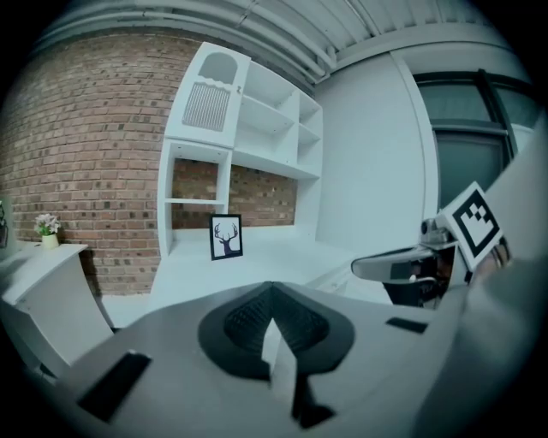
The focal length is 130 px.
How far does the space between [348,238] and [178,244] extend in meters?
1.251

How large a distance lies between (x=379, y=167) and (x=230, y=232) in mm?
1169

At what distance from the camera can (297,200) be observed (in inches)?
45.61

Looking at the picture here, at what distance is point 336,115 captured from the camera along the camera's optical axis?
103.1cm

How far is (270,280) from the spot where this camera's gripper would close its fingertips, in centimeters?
35.6

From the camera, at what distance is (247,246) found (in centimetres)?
73.5

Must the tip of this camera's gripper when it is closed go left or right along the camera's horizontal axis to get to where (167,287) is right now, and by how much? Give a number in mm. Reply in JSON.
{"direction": "left", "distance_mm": 319}

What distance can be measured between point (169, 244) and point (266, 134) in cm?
96.8

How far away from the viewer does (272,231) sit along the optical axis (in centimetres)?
103.4

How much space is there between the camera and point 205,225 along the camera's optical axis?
2.667 ft

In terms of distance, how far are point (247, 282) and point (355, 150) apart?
127.2 cm

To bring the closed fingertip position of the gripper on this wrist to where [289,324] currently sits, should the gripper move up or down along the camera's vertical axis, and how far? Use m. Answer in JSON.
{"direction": "down", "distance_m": 0.029}

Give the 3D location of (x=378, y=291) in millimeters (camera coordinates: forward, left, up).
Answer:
(814, -885, -602)

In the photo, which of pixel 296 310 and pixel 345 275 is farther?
pixel 345 275

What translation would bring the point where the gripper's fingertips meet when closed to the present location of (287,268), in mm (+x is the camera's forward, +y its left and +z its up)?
(418, -54, -155)

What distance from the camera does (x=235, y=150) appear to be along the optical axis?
22.26 inches

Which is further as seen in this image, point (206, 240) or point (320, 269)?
point (206, 240)

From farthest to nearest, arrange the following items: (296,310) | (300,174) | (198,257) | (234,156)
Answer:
(300,174) > (234,156) > (198,257) > (296,310)

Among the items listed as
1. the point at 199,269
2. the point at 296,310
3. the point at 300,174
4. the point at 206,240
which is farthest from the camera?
the point at 300,174

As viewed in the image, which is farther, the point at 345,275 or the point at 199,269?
the point at 345,275

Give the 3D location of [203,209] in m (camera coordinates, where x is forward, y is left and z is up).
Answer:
(0.792, 0.456, 0.067)

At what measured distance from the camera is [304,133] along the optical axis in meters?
0.855

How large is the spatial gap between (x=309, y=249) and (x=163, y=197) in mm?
812

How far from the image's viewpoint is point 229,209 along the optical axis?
901mm

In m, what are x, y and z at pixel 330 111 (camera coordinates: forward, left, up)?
(1.074, -0.613, 1.152)

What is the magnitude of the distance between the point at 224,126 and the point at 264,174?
1.821ft

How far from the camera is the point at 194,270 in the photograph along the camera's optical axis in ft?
1.363
